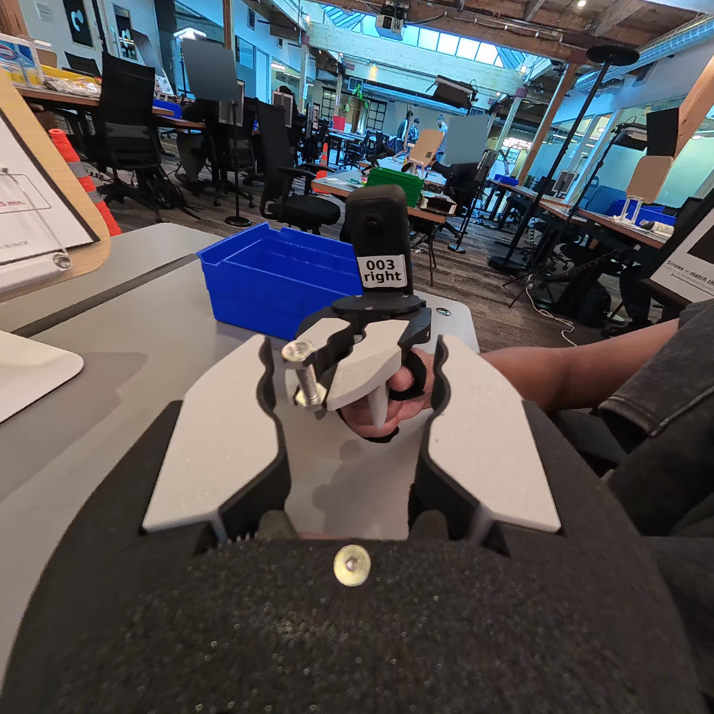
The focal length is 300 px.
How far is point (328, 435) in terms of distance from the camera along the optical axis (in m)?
0.328

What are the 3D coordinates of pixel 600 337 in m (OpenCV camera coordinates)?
(2.077, -0.170, 2.560)

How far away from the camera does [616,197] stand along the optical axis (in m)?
2.530

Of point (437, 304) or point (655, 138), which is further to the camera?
point (655, 138)

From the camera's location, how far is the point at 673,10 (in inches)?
143.08

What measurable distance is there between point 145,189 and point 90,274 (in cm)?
312.0

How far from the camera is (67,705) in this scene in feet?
0.120

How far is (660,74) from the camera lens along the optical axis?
13.940 ft

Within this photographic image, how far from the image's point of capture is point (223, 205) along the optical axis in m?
3.373

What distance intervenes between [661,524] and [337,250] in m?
0.547

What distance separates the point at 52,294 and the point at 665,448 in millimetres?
747

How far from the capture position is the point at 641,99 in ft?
14.669

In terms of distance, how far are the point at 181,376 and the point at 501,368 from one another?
400 millimetres

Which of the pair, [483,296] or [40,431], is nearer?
[40,431]

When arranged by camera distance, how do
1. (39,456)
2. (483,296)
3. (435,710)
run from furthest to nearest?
(483,296), (39,456), (435,710)

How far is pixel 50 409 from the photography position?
11.26 inches

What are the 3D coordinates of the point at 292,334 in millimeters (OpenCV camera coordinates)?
(-94, -33, 440)

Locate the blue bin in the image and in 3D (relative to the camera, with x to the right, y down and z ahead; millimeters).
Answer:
(270, 278), at (-110, -100, 382)
